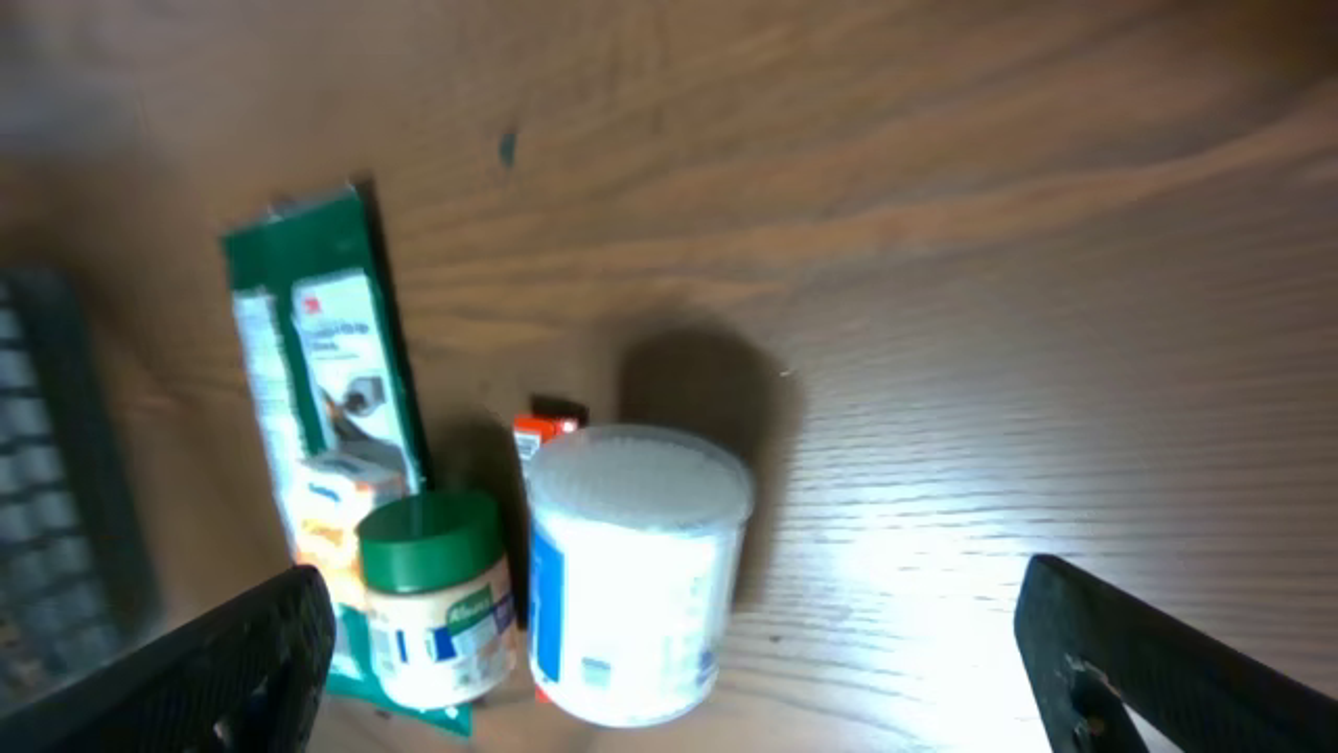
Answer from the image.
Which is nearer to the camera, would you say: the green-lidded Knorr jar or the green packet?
the green-lidded Knorr jar
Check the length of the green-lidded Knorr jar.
9.8 centimetres
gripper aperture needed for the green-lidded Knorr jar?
6.2 centimetres
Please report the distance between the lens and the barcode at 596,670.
23.0 centimetres
